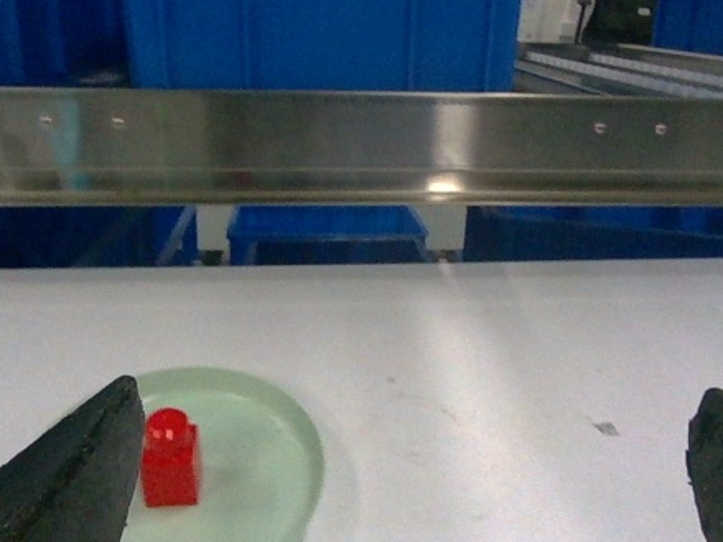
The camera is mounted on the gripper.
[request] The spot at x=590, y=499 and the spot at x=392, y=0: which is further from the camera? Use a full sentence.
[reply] In this photo, of the spot at x=590, y=499 and the spot at x=392, y=0, the more distant one is the spot at x=392, y=0.
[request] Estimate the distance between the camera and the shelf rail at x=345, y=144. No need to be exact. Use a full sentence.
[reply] The range from the camera to the shelf rail at x=345, y=144 is 55 centimeters.
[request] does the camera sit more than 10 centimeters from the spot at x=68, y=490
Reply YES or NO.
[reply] NO.
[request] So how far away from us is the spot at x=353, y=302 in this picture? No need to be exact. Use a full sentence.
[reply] The spot at x=353, y=302 lies at roughly 59 centimeters from the camera.
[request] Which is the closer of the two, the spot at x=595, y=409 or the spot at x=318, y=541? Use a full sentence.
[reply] Between the spot at x=318, y=541 and the spot at x=595, y=409, the nearer to the camera turns out to be the spot at x=318, y=541.
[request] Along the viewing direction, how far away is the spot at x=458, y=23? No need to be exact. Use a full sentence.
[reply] The distance from the camera to the spot at x=458, y=23 comes out to 53 centimeters.
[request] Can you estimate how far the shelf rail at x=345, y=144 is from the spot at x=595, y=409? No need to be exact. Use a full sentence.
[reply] From the spot at x=595, y=409 to the shelf rail at x=345, y=144 it is 29 centimeters.
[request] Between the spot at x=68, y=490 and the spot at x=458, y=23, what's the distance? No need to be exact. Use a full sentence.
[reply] As the crow flies, the spot at x=68, y=490 to the spot at x=458, y=23 is 52 centimeters.
